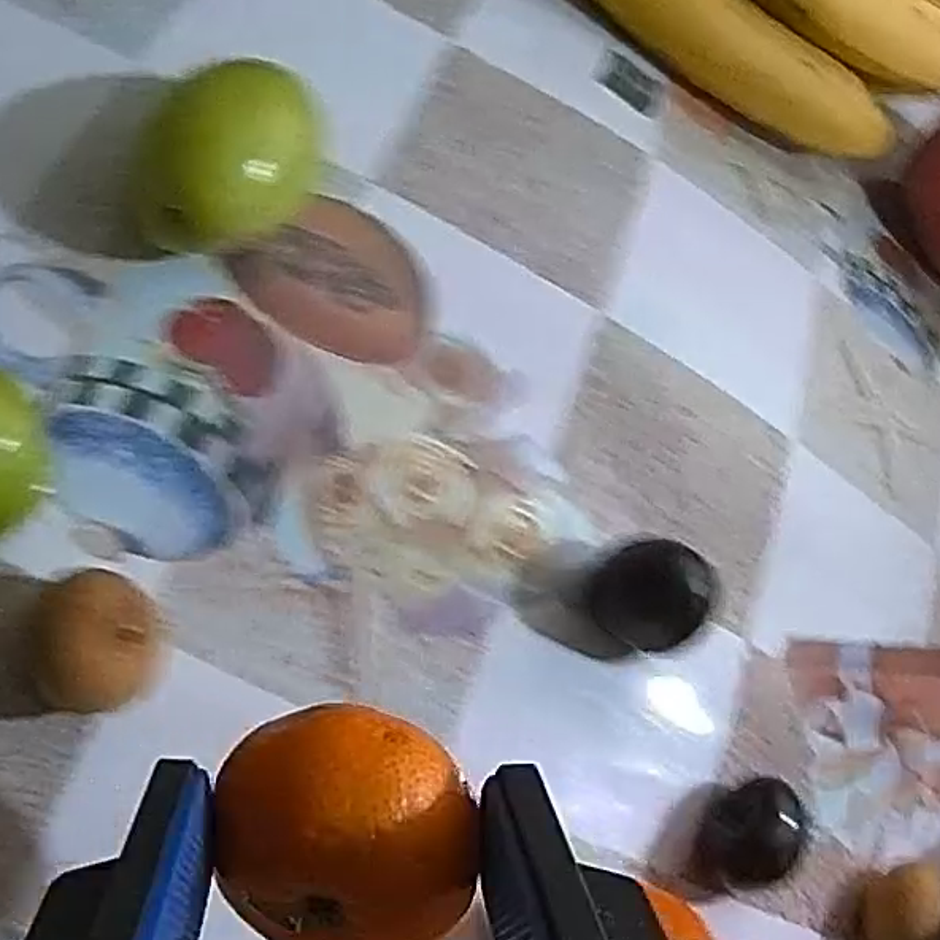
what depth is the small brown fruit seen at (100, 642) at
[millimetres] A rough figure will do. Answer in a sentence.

The small brown fruit seen at (100, 642) is at a depth of 161 millimetres.

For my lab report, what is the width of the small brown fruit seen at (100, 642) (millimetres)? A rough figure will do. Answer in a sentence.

The width across the small brown fruit seen at (100, 642) works out to 22 millimetres.

